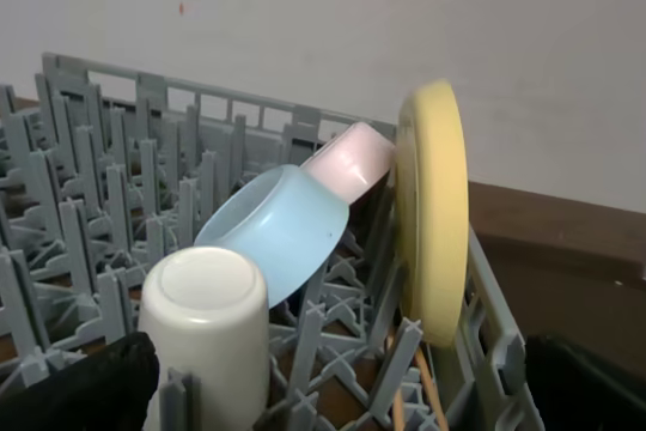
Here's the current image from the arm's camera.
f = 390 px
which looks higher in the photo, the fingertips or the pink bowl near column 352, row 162 the pink bowl near column 352, row 162
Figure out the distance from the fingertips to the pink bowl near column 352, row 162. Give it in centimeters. 25.8
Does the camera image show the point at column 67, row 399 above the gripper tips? no
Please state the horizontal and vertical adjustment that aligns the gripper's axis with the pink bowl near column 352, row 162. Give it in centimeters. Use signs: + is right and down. [1.3, 3.6]
